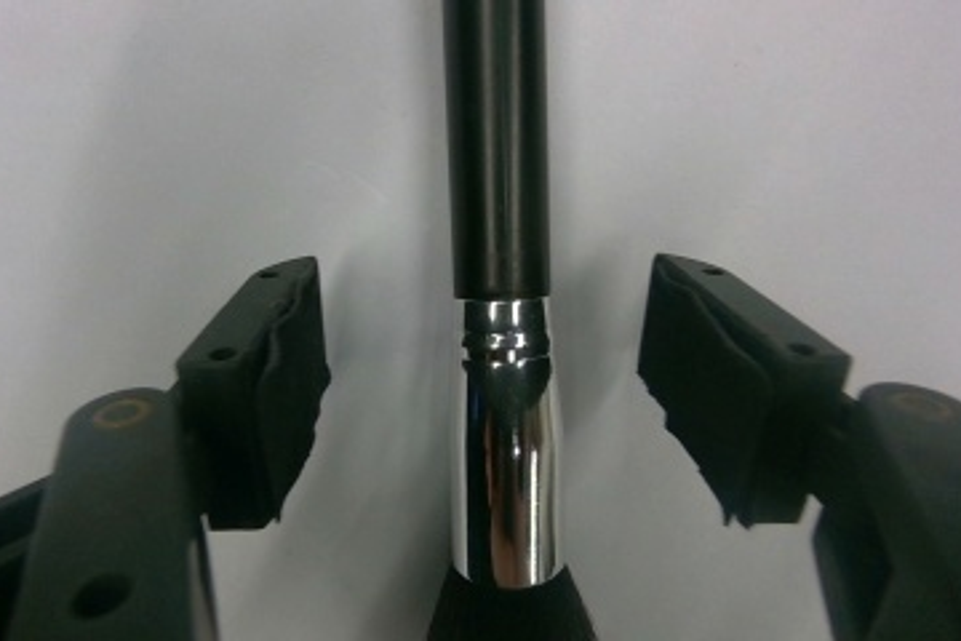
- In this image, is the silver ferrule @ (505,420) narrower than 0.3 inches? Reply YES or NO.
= NO
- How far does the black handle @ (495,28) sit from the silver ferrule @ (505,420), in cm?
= 6.2
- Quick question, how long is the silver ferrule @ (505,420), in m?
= 0.049
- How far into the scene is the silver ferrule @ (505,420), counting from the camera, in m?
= 0.097
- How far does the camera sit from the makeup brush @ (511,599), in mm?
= 100
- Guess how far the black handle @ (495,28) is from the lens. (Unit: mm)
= 88
